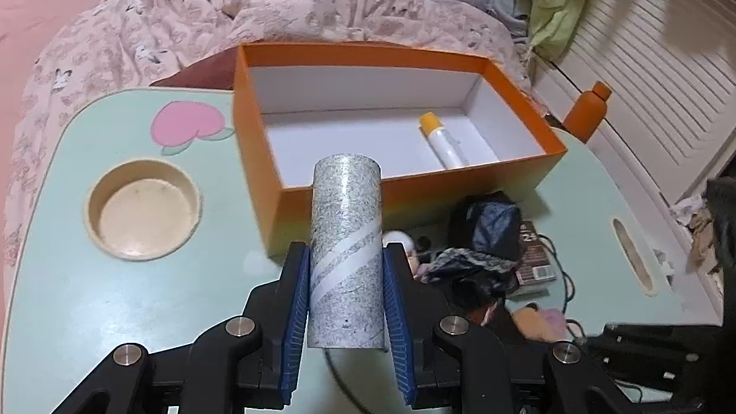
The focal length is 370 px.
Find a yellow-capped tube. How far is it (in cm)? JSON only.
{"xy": [440, 143], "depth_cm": 30.9}
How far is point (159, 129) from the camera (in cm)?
25.7
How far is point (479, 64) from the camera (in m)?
0.34
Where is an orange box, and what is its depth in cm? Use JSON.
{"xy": [406, 188], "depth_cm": 20.3}
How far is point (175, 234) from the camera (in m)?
0.21
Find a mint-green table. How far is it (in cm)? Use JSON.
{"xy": [59, 301], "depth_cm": 15.3}
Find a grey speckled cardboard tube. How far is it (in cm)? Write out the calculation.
Pixel: (345, 255)
Edges: (311, 251), (381, 251)
Span in the image = 381 - 311 = 70 px
True span ≈ 2.1 cm
Distance from the camera = focal length * true span / span in the image = 370 * 2.1 / 70 = 11.1 cm
